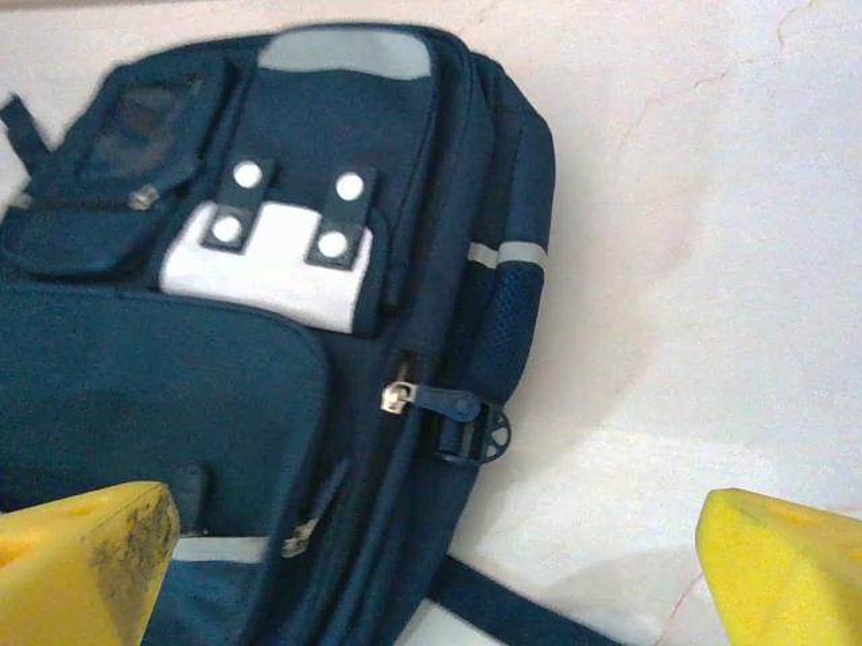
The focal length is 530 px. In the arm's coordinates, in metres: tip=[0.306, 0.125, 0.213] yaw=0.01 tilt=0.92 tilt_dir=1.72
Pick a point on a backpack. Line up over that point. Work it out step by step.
Backpack: pixel (271, 378)
Where the gripper would land: (503, 550)
Error right in the picture ≈ -0.094 m
Error up in the picture ≈ 0.068 m
Picture right, in the arm's axes = (cos(yaw), sin(yaw)) = (cos(0.01), sin(0.01)) = (1.000, 0.010)
Picture up, in the arm's axes = (-sin(yaw), cos(yaw)) = (-0.010, 1.000)
Move = error right * picture right + error up * picture up = -0.094 * (1.000, 0.010) + 0.068 * (-0.010, 1.000) = (-0.095, 0.067) m
Goal = tip + move = (0.306, 0.125) + (-0.095, 0.067) = (0.211, 0.192) m
Length of the move = sqrt((-0.095)^2 + 0.067^2) = 0.116 m
Lined up before the move (within 0.02 m)? 0.116 >= 0.02, so no
